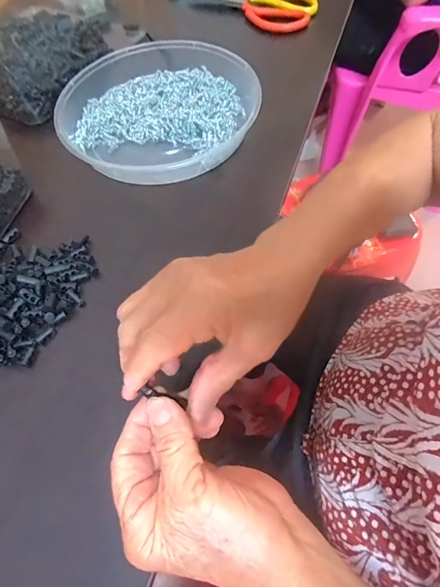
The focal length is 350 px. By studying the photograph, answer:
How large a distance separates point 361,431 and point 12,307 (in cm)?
32.0

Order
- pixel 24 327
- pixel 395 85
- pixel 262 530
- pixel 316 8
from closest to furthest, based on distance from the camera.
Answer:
pixel 262 530
pixel 24 327
pixel 316 8
pixel 395 85

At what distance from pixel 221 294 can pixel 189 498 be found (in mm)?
99

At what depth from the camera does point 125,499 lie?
0.181 m

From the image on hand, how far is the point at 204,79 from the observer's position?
45.6 cm

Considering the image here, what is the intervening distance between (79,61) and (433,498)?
0.607 meters

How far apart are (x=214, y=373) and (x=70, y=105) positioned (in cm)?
40.8

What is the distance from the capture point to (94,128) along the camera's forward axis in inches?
16.98

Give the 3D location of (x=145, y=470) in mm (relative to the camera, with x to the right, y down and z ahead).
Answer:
(-42, 99, 195)

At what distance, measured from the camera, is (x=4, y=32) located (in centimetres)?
55.2

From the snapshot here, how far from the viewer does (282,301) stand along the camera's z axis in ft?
0.618

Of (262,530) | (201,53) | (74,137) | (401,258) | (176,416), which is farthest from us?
(401,258)

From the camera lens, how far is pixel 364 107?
1062 millimetres

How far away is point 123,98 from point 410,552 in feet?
1.856

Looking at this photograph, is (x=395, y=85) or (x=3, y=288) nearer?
(x=3, y=288)

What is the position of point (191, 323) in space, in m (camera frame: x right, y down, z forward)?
(-0.014, 0.015, 0.175)

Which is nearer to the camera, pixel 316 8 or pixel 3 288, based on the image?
pixel 3 288

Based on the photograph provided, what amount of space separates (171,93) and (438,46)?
0.763 metres

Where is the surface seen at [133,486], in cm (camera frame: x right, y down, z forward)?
(-4.6, 10.3, 18.5)

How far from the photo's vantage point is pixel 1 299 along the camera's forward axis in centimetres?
28.9

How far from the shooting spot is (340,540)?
311mm

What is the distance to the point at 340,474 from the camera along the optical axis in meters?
0.311

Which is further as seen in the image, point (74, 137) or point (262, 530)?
point (74, 137)
